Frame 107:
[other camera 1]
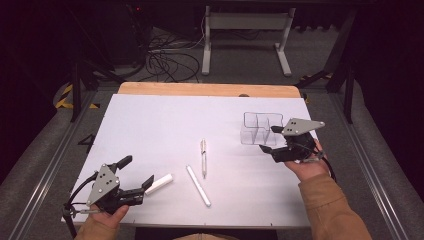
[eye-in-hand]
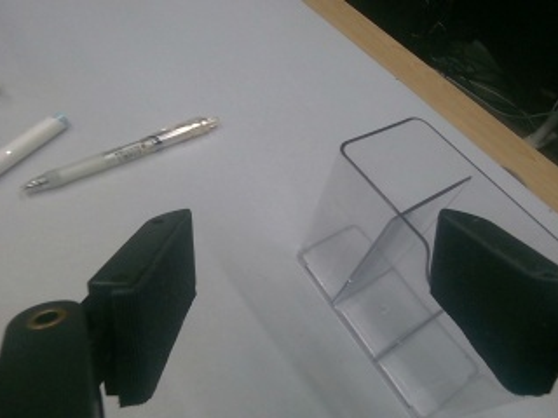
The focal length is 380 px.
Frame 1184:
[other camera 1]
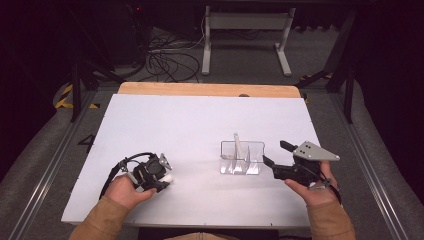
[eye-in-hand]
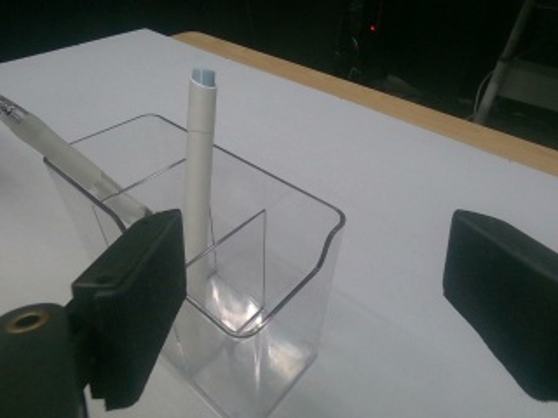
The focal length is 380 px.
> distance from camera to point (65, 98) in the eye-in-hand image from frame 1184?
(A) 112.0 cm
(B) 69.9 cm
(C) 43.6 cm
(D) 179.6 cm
C
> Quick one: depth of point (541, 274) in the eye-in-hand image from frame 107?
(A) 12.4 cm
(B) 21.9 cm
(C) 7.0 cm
C
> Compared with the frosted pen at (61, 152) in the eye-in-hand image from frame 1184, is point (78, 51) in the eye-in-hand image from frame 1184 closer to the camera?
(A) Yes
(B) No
B
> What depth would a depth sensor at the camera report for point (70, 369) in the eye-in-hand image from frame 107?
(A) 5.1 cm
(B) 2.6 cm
A
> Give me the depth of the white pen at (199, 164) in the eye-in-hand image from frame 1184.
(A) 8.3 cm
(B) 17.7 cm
B
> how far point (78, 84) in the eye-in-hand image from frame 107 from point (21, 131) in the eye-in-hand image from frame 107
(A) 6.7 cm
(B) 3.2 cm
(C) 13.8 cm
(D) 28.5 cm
A
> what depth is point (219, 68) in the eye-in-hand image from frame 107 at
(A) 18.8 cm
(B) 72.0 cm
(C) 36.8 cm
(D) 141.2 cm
C
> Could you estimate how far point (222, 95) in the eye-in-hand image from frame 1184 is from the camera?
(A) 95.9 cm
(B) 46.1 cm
B
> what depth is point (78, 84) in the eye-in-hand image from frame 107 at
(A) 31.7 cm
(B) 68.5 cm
A
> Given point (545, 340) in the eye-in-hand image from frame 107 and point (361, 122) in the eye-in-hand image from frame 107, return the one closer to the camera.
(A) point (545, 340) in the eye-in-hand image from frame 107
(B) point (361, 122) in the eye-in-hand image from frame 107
A
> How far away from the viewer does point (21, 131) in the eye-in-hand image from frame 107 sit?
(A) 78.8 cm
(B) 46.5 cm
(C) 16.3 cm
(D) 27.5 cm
D
